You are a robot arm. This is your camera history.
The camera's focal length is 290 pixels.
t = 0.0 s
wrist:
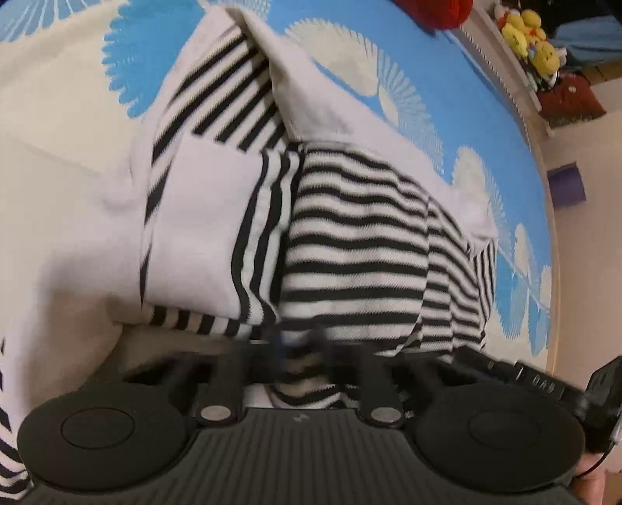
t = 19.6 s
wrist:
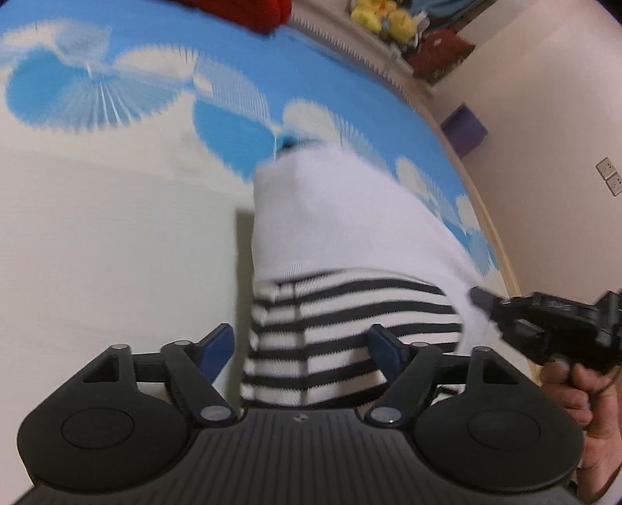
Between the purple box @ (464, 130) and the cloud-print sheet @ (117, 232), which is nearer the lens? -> The cloud-print sheet is closer.
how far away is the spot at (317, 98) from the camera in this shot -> The spot at (317, 98) sits about 21.8 inches away.
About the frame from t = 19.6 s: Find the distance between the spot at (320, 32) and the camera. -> 37.0 inches or so.
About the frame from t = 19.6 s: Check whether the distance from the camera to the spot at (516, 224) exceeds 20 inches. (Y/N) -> Y
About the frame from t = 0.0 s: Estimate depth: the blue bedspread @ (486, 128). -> I'd estimate 21.0 inches.
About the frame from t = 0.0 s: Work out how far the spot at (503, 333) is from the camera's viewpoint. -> I'd estimate 16.6 inches.
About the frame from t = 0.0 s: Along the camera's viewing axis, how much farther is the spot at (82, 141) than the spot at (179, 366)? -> About 2.0 inches further away.
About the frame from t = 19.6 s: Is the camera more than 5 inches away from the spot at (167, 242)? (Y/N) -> Y
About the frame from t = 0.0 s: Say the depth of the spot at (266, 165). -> I'd estimate 7.2 inches.
